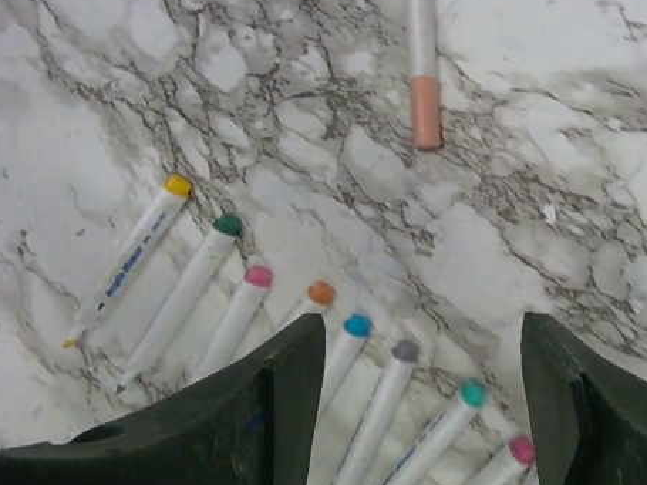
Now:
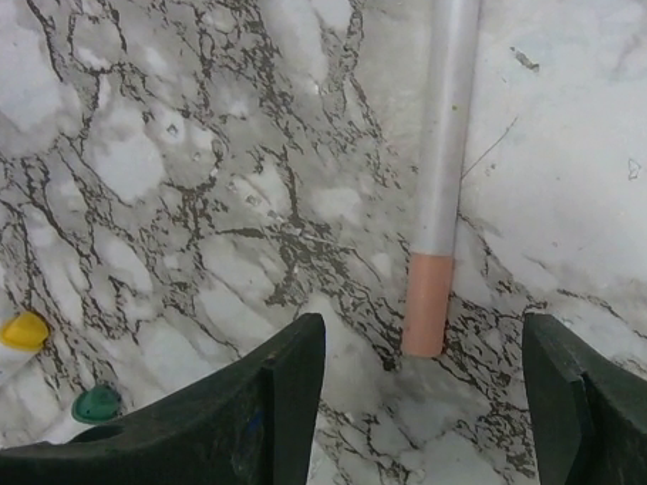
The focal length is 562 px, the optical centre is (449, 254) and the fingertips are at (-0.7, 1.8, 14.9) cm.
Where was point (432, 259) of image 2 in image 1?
[423, 79]
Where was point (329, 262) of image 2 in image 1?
[358, 103]
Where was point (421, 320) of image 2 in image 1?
[423, 119]
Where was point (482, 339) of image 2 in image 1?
[467, 133]
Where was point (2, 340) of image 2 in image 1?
[165, 189]
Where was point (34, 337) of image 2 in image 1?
[183, 187]
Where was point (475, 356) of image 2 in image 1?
[464, 146]
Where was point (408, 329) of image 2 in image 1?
[416, 130]
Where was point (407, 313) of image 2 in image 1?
[414, 122]
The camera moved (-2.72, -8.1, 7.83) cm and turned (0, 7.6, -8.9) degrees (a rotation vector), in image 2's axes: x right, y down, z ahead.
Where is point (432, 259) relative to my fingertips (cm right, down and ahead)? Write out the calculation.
Match in image 1: (423, 79)
Lens distortion: small
With the camera's turn undone = (423, 79) rotated by (0, -7.6, 8.9) degrees = (376, 69)
Disparity in y = 69 - 259 = -190 px
Pixels from centre = 69 - 254 = -185 px
Depth = (focal length · move down - pixels from centre · move ahead) / disparity = (562 · (-8.1) - (-185) · 7.83) / (-190) = (-4552.2 - (-1448.55)) / (-190) = -3103.65 / (-190) = 16.3 cm
Right of the camera = (x - centre x) · depth / focal length = (432 - 449) · 16.3 / 562 = -0.5 cm
Down from the camera = (y - centre y) · depth / focal length = (259 - 254) · 16.3 / 562 = 0.1 cm
Offset = (right, down, depth) - fingertips = (-0.5, 0.1, 16.3) - (-0.7, 1.8, 14.9) = (0.2, -1.7, 1.4) cm
Would closing now pinch that exact spot? no
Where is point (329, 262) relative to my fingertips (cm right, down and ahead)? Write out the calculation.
Match in image 1: (358, 103)
Lens distortion: small
With the camera's turn undone = (358, 103) rotated by (0, -7.6, 8.9) degrees = (305, 80)
Disparity in y = 80 - 262 = -182 px
Pixels from centre = 80 - 254 = -174 px
Depth = (focal length · move down - pixels from centre · move ahead) / disparity = (562 · (-8.1) - (-174) · 7.83) / (-182) = (-4552.2 - (-1362.42)) / (-182) = -3189.78 / (-182) = 17.5 cm
Right of the camera = (x - centre x) · depth / focal length = (329 - 449) · 17.5 / 562 = -3.7 cm
Down from the camera = (y - centre y) · depth / focal length = (262 - 254) · 17.5 / 562 = 0.2 cm
Offset = (right, down, depth) - fingertips = (-3.7, 0.2, 17.5) - (-0.7, 1.8, 14.9) = (-3.0, -1.6, 2.6) cm
Would closing now pinch that exact spot? no
